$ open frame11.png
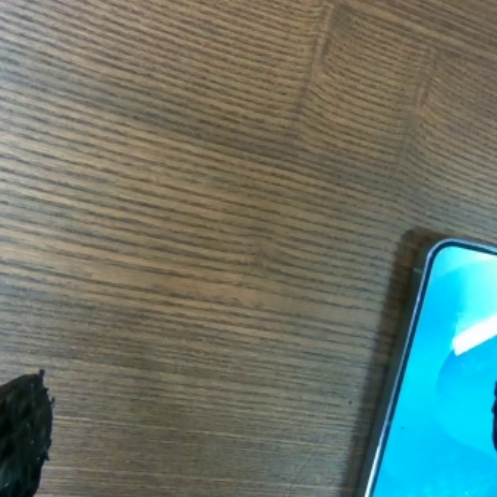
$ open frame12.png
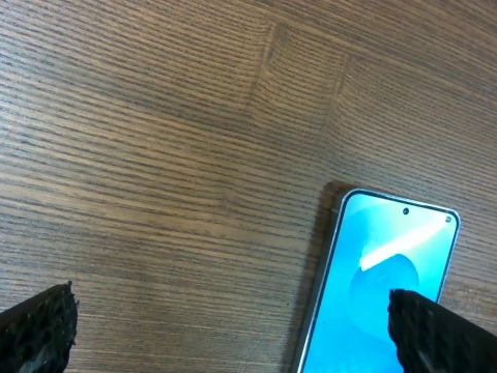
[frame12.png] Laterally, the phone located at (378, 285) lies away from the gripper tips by 7 cm to the right.
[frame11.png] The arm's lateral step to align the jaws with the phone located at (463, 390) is 6 cm to the right.
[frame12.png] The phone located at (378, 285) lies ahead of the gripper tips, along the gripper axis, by 5 cm.
